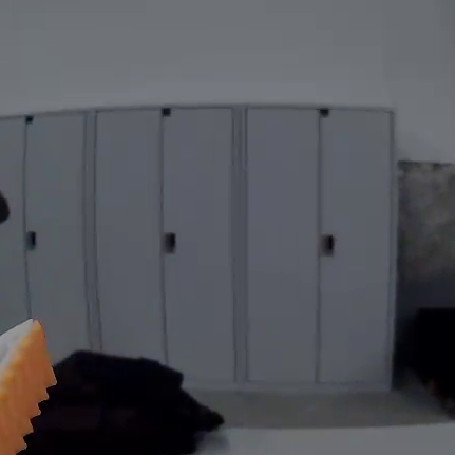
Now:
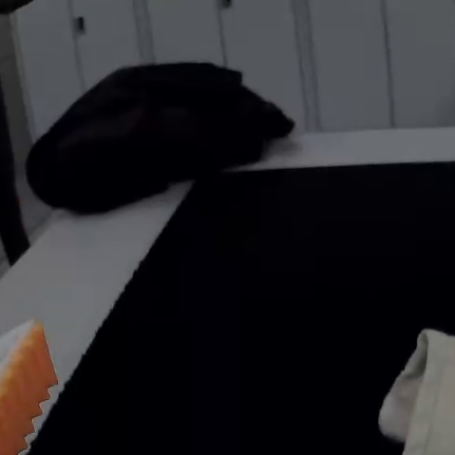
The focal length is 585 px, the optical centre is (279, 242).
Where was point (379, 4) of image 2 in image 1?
[315, 265]
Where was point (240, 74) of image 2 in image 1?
[180, 376]
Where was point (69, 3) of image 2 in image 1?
[24, 219]
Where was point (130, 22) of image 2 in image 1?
[79, 250]
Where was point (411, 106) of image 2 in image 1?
[335, 363]
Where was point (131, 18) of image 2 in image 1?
[80, 246]
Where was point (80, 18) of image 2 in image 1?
[33, 233]
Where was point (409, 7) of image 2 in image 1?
[343, 268]
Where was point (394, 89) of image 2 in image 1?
[320, 347]
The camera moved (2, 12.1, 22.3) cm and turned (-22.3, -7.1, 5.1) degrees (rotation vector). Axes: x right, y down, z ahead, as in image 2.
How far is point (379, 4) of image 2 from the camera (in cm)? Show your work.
Match in image 1: (315, 265)
Lens distortion: too large to triangulate
Depth by eye ~ 321.7 cm
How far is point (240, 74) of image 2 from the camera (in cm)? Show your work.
Match in image 1: (180, 376)
Lens distortion: too large to triangulate
Depth by eye ~ 104.6 cm
